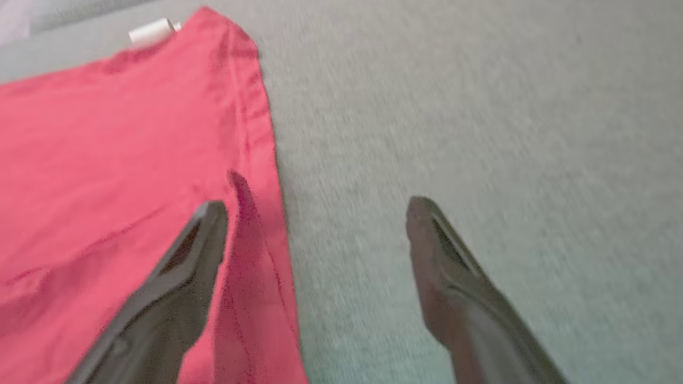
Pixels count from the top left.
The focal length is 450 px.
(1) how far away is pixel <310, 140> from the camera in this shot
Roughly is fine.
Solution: 0.21 m
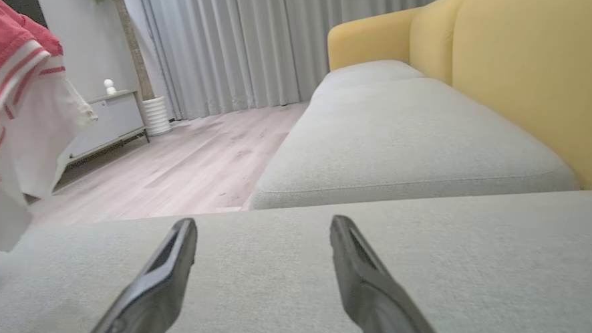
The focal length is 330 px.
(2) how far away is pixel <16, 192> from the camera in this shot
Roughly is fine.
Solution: 0.23 m
